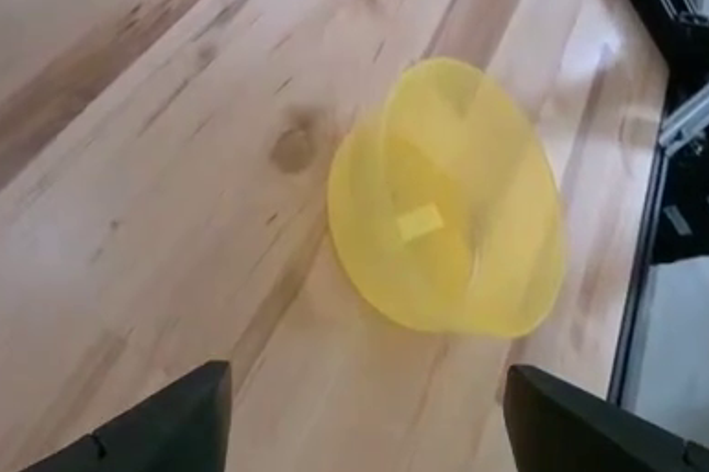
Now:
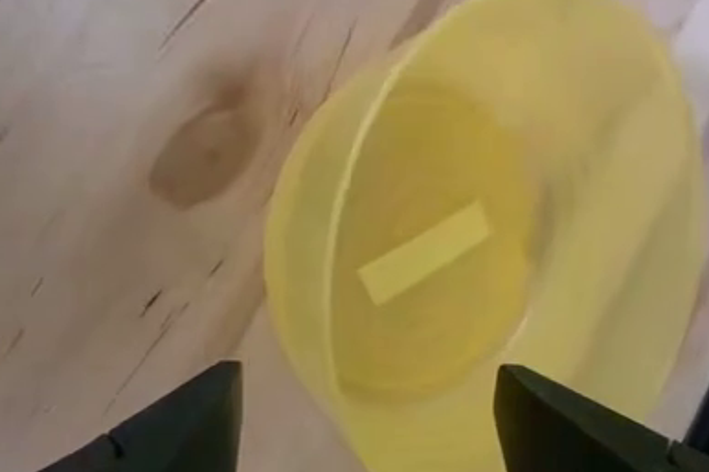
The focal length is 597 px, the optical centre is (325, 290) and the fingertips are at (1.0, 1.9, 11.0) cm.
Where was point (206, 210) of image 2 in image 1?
[296, 177]
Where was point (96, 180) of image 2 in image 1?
[246, 153]
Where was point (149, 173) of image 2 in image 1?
[270, 153]
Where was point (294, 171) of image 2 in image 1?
[342, 163]
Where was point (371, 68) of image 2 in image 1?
[372, 117]
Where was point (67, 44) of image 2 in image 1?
[234, 89]
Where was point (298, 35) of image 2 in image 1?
[334, 103]
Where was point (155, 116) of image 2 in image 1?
[271, 128]
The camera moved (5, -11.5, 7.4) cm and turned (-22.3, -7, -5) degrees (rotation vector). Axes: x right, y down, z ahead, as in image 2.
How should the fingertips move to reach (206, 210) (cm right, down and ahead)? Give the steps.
Same point in image 1: (296, 177)
Lens distortion: small
Corrected for the turn = (296, 177) rotated by (22.3, 7, 5) degrees = (394, -98)
Shift in y = -98 - 210 = -308 px
Pixels from centre = -98 - 290 = -388 px
Depth = (focal length * move down - pixels from centre * move ahead) / shift = (597 * (-11.5) - (-388) * 7.4) / (-308) = (-6865.5 - (-2871.2)) / (-308) = -3994.3 / (-308) = 13.0 cm
Right of the camera = (x - centre x) * depth / focal length = (206 - 325) * 13.0 / 597 = -2.6 cm
Down from the camera = (y - centre y) * depth / focal length = (210 - 290) * 13.0 / 597 = -1.7 cm
From the fingertips = (right, down, depth) - fingertips = (-2.6, -1.7, 13.0) - (1.0, 1.9, 11.0) = (-3.6, -3.6, 2.0) cm
Is that point where the fingertips would close? no
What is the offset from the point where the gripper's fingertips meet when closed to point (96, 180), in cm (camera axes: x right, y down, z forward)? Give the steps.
Same point in image 1: (246, 153)
Lens distortion: small
Corrected for the turn = (246, 153) rotated by (22.3, 7, 5) degrees = (338, -134)
Shift in y = -134 - 180 = -314 px
Pixels from centre = -134 - 290 = -424 px
Depth = (focal length * move down - pixels from centre * move ahead) / shift = (597 * (-11.5) - (-424) * 7.4) / (-314) = (-6865.5 - (-3137.6)) / (-314) = -3727.9 / (-314) = 11.9 cm
Right of the camera = (x - centre x) * depth / focal length = (96 - 325) * 11.9 / 597 = -4.6 cm
Down from the camera = (y - centre y) * depth / focal length = (180 - 290) * 11.9 / 597 = -2.2 cm
From the fingertips = (right, down, depth) - fingertips = (-4.6, -2.2, 11.9) - (1.0, 1.9, 11.0) = (-5.6, -4.1, 0.9) cm
Is that point where the fingertips would close? no
